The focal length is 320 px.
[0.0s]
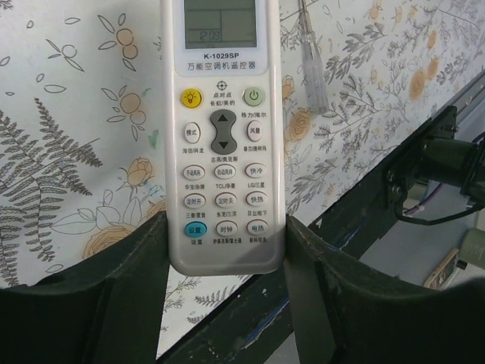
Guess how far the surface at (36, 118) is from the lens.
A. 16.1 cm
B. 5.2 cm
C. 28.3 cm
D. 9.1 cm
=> A. 16.1 cm
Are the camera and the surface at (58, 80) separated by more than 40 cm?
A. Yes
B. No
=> B. No
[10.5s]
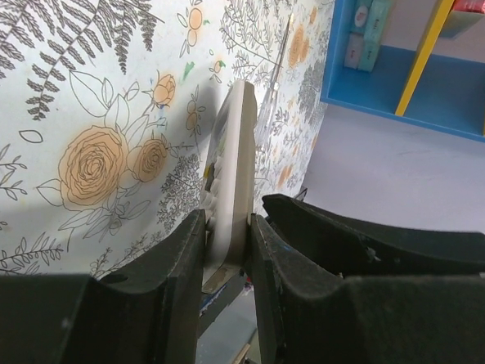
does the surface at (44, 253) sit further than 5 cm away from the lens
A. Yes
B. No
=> A. Yes
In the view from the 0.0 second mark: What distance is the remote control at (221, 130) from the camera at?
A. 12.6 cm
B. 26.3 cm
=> A. 12.6 cm
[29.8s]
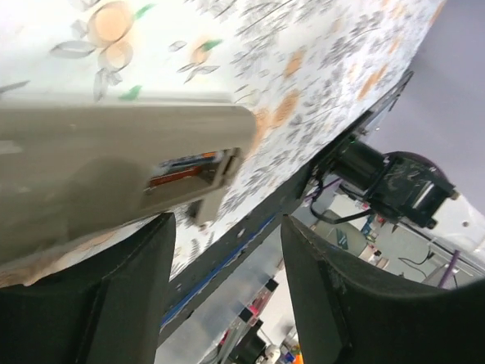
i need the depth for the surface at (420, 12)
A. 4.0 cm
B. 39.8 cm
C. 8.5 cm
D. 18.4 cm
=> B. 39.8 cm
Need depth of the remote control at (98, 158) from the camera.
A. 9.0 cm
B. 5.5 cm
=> A. 9.0 cm
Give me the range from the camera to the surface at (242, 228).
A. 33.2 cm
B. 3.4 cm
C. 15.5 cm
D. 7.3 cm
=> A. 33.2 cm
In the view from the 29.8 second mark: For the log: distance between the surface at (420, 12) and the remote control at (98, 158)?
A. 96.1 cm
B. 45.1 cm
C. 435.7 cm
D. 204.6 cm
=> B. 45.1 cm
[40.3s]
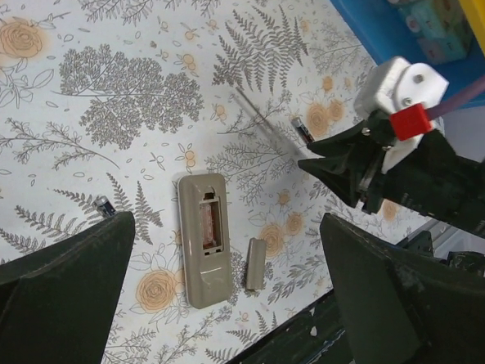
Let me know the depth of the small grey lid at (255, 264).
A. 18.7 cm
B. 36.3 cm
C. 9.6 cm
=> B. 36.3 cm
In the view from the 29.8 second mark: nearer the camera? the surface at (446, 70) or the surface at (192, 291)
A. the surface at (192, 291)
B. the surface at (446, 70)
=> A. the surface at (192, 291)
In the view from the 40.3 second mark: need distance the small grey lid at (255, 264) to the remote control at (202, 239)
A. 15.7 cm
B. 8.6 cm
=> B. 8.6 cm
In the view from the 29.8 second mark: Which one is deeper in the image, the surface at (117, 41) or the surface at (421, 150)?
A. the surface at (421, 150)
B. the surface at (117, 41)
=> A. the surface at (421, 150)
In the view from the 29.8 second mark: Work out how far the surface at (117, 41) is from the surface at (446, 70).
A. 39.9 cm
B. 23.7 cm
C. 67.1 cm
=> C. 67.1 cm
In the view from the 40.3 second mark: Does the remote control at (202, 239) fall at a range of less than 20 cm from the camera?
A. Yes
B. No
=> B. No
